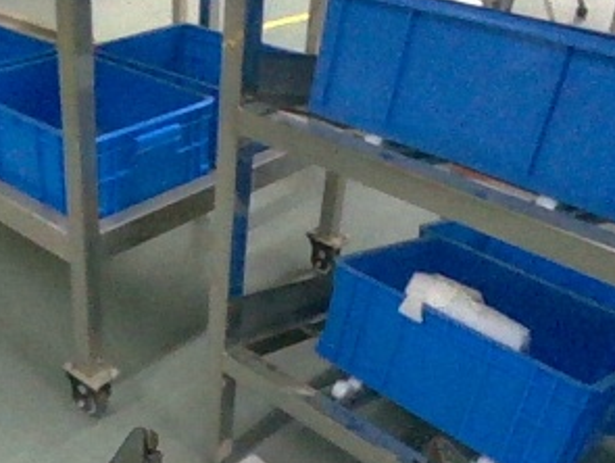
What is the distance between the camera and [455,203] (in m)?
0.980

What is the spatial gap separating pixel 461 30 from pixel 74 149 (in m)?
0.636

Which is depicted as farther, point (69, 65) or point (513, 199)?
point (69, 65)

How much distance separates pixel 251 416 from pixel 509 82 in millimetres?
908

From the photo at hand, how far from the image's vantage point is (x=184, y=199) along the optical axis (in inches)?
61.80

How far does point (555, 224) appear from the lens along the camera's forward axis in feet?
3.040

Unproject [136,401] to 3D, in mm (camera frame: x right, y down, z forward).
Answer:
(-343, 341, 1631)

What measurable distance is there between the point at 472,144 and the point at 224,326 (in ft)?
1.681

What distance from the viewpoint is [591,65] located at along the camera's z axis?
3.031ft

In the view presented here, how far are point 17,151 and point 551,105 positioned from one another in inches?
37.86

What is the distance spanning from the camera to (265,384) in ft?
4.284

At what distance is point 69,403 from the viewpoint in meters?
1.601

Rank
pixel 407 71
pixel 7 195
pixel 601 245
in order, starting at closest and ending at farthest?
pixel 601 245 < pixel 407 71 < pixel 7 195

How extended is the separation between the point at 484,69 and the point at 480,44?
0.028 meters

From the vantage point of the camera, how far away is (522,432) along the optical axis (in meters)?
1.168

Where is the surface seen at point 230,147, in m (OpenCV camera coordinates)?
(-0.113, -0.119, 1.198)

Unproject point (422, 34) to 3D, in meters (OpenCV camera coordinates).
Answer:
(0.131, -0.232, 1.035)

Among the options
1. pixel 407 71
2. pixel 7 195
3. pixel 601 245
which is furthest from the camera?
pixel 7 195

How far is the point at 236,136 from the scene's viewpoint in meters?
1.183

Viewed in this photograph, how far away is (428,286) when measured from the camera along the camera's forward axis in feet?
4.055

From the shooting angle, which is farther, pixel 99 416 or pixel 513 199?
pixel 99 416

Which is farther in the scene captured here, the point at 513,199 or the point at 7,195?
the point at 7,195

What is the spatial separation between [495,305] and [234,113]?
23.84 inches
